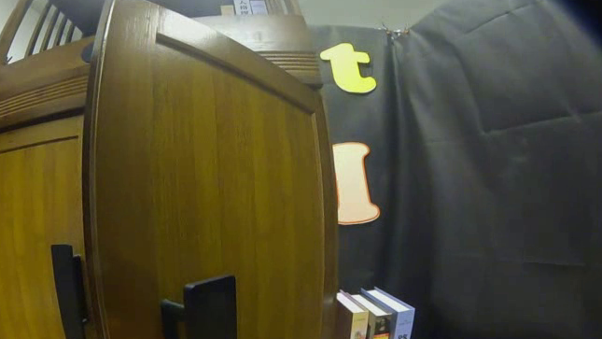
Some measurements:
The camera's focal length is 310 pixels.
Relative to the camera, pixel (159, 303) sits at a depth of 4.3in.
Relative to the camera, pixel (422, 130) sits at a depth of 37.9in.
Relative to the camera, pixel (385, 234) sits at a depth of 35.9in.
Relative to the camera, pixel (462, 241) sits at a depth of 30.3in.
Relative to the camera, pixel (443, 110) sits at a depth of 35.9in.
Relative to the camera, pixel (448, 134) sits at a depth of 35.0in.
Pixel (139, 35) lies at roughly 5.0in from the camera.
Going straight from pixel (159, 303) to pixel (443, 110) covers 40.1in.
